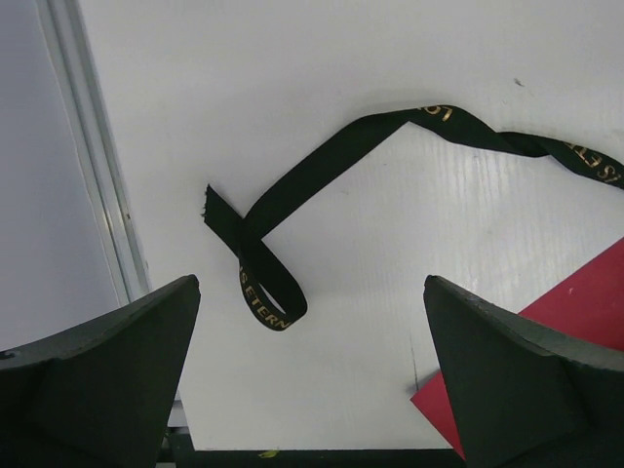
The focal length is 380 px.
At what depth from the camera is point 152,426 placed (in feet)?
0.354

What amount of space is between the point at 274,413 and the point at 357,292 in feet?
0.445

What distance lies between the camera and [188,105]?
281 mm

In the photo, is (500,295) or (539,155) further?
(500,295)

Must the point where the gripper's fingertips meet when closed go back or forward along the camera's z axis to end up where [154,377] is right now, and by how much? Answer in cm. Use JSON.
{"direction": "back", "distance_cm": 4.0}

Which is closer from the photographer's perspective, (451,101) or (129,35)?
(451,101)

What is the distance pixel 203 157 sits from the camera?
0.288m

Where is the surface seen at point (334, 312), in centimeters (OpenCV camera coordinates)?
(1.6, 5.6, 29.8)

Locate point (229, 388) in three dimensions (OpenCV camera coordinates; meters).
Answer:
(-0.073, 0.129, 0.332)

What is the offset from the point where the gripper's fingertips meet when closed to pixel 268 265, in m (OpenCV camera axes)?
(-0.033, 0.003, 0.147)

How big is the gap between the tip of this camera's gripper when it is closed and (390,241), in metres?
0.141

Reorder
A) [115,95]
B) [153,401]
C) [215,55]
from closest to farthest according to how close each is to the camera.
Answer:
[153,401] < [215,55] < [115,95]

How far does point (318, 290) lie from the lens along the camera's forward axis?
29.6 cm

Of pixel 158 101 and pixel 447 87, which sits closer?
pixel 447 87

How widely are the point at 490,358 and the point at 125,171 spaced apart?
0.297 meters

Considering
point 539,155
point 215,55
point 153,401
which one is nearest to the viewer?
point 153,401

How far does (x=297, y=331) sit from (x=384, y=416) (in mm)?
100

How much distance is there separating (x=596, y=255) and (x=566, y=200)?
0.143 feet

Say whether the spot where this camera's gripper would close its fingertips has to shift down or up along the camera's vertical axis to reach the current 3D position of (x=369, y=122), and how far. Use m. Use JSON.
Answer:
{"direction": "up", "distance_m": 0.096}

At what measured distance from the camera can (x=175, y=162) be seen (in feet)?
0.961

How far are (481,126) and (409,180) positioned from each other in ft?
0.185

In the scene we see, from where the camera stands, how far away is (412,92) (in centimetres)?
25.1

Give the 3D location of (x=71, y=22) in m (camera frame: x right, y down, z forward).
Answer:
(-0.184, -0.165, 0.288)

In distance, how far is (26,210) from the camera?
0.975 feet

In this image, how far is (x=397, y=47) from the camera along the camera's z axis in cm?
24.7

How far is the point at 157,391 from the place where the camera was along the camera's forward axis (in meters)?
0.111

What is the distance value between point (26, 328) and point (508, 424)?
0.330m
